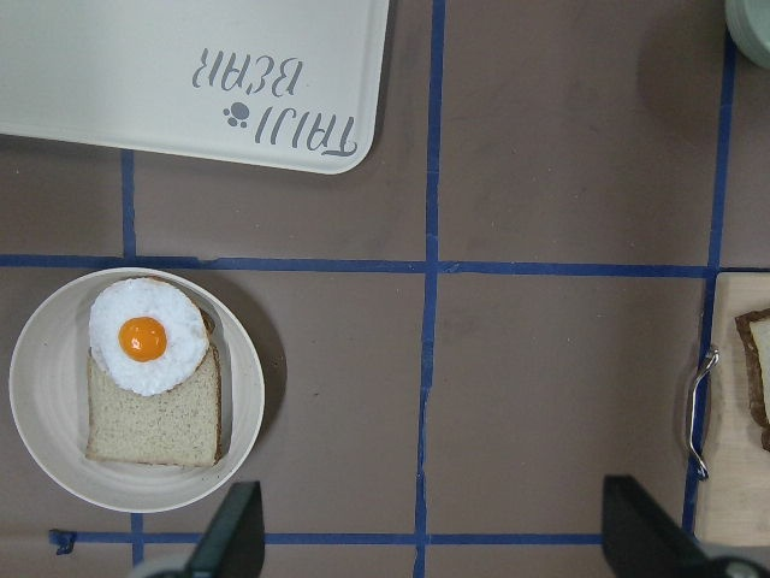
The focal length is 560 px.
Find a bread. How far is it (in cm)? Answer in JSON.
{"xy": [172, 428], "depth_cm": 45.3}
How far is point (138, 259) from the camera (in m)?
0.45
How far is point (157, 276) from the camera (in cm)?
43.5
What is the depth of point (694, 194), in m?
0.46
